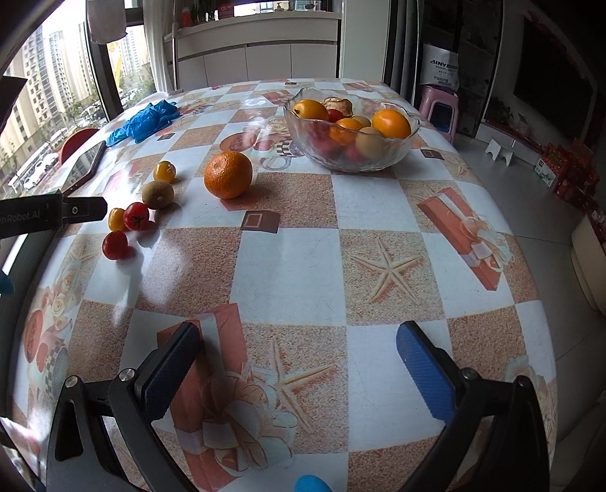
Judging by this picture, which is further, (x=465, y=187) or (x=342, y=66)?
(x=342, y=66)

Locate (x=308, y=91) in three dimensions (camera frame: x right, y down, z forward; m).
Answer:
(0.012, -0.179, 0.202)

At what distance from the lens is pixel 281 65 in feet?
3.607

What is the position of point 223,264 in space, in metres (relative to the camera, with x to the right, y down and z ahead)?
(-0.045, 0.003, 0.138)

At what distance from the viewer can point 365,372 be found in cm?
10.1

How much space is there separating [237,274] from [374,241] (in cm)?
8.9

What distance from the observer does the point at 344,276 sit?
0.133 m

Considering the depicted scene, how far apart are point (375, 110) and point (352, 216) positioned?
149 millimetres

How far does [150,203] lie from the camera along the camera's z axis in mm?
156

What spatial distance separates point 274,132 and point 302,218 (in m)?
0.150

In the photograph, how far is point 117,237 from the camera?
0.435 ft

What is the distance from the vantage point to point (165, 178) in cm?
18.3

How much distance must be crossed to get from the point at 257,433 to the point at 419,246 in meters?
0.148

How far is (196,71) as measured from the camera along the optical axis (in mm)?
1068

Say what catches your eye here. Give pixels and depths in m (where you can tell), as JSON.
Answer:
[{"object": "small yellow tomato", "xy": [116, 218], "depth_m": 0.149}, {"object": "yellow fruit", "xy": [164, 171], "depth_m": 0.179}, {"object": "glass bowl", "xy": [352, 159]}, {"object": "kiwi", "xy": [158, 194], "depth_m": 0.156}]

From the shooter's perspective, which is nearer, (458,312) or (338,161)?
(458,312)

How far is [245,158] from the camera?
15.7cm

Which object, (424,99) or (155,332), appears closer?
(155,332)
